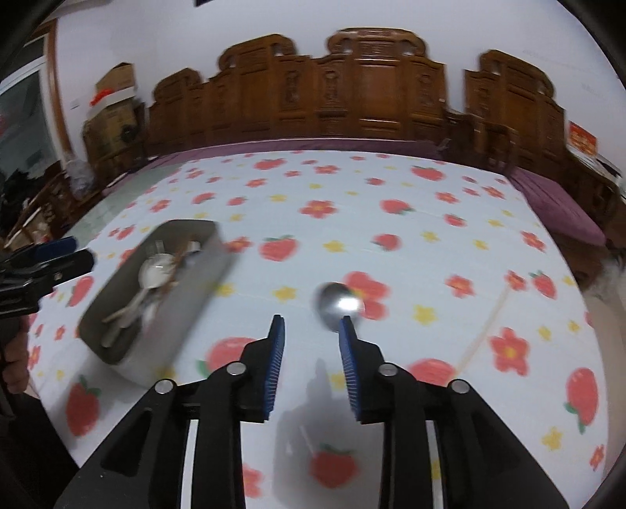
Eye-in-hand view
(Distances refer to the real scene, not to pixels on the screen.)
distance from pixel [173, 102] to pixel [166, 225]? approx 169.6 cm
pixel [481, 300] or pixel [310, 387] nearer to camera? It looks like pixel [310, 387] is nearer.
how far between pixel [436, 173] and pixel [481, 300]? About 36.1 cm.
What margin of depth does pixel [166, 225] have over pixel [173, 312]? I'd say 9.8 cm.
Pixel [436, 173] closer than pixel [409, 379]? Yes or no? No.
